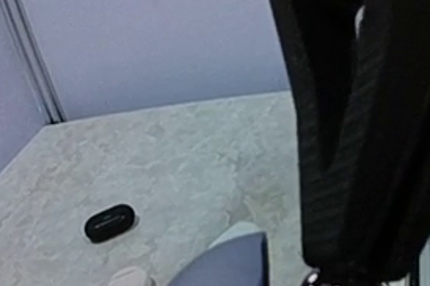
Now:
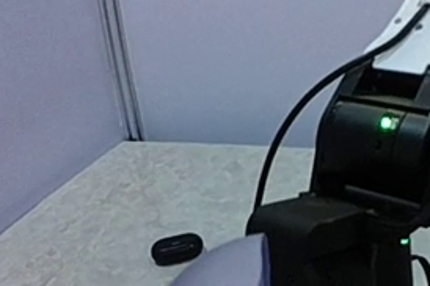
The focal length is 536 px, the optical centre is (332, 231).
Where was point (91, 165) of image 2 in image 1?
[17, 157]
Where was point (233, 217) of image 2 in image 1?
[161, 180]
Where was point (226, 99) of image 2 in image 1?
[139, 64]
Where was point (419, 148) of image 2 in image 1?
moved
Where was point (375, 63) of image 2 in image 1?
moved
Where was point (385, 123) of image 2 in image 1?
moved
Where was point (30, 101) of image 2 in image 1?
out of view
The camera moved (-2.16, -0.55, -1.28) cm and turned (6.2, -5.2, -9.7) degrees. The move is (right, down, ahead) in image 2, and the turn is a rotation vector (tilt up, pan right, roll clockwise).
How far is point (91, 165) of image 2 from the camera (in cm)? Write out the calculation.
Match in image 1: (17, 157)
Lens distortion: too large to triangulate
Estimated depth ≈ 94.3 cm
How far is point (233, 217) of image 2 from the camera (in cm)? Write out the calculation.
Match in image 1: (161, 180)
Lens distortion: too large to triangulate
Estimated depth ≈ 73.9 cm
